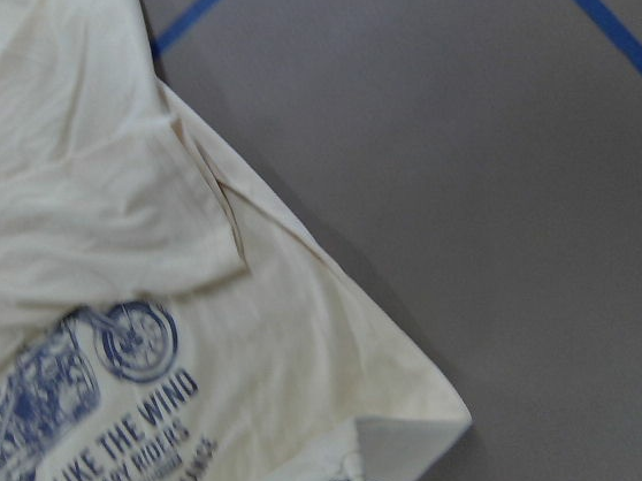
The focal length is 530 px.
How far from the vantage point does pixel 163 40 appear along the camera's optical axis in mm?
318

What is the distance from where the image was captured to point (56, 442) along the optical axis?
1.082 feet

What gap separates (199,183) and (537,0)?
21.2cm

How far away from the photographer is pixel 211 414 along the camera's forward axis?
12.17 inches

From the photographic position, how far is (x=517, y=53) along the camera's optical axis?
0.284 m

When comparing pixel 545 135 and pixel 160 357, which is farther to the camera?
pixel 160 357

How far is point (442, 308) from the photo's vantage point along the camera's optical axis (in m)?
0.291

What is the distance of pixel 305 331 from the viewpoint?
0.302 meters

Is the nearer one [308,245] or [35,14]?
[308,245]

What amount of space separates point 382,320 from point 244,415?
9.7 centimetres

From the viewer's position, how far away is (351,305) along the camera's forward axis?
0.298m

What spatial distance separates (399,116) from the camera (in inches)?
11.61

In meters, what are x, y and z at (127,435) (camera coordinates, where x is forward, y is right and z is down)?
(0.319, -0.116, 0.116)

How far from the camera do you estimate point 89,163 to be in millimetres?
325

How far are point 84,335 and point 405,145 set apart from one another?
225 millimetres

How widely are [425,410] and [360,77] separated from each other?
18.7cm

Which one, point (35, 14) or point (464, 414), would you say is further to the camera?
point (35, 14)

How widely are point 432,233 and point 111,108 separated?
205 mm

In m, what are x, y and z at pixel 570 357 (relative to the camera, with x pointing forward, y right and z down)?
(0.280, 0.129, 0.061)

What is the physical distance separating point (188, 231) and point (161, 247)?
1.9 centimetres

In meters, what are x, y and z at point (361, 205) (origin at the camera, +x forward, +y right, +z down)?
(0.298, 0.023, -0.020)
